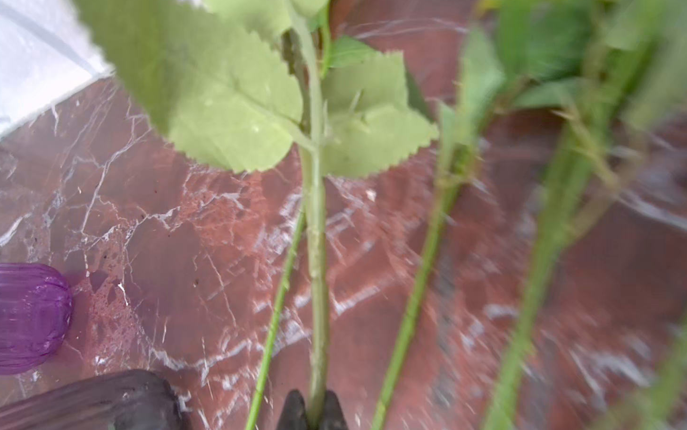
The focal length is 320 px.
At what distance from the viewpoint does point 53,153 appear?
1.365ft

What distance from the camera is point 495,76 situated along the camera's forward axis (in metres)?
0.17

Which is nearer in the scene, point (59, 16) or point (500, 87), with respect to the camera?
point (500, 87)

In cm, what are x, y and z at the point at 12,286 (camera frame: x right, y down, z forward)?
(-33.2, 6.6, 28.0)

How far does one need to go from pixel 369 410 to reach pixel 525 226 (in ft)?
0.44

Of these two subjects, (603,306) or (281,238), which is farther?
(281,238)

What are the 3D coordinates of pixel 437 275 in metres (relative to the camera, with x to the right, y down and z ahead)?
(0.055, 0.034, 0.199)

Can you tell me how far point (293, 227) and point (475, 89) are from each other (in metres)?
0.14

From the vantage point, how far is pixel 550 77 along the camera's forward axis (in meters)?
0.20

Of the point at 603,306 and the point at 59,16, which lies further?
the point at 59,16

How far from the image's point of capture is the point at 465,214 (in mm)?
202

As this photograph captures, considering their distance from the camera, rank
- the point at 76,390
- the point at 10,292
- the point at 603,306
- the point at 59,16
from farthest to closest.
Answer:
the point at 59,16 → the point at 10,292 → the point at 76,390 → the point at 603,306

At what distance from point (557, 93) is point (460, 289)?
0.356 ft

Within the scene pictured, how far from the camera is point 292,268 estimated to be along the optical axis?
23.3 cm

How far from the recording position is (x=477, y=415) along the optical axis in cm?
17.4

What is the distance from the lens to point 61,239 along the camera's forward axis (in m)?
0.36

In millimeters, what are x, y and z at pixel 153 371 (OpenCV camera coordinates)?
(-167, 127, 258)

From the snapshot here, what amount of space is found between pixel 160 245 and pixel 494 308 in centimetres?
28.2

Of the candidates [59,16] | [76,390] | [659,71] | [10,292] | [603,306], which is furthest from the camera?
[59,16]

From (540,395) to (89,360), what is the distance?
37.6 centimetres

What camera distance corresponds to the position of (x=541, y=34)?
7.65 inches

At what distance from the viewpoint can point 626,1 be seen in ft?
0.54

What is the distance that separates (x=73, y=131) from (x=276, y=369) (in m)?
0.43
